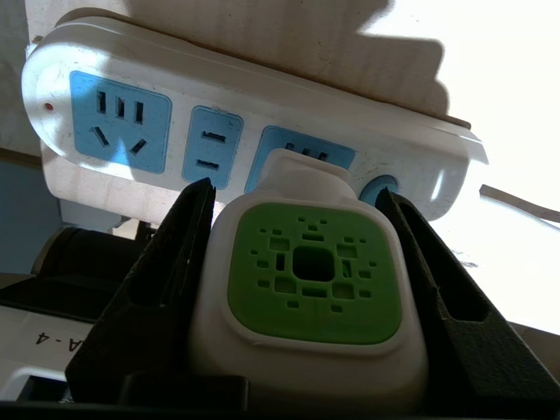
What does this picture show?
A black gripper holds a white object with a green patterned face in front of a white power strip with blue socket panels, in strong light and shadow.
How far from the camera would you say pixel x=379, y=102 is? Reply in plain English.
Estimated at 0.160 metres.
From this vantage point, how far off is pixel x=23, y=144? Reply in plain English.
Around 1.171 metres.
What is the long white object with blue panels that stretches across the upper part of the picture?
It is a power strip.
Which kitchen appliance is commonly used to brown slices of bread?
A toaster
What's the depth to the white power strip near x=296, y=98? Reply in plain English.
I'd say 0.145 metres.
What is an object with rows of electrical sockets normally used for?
It is used to plug in several electrical devices at once.
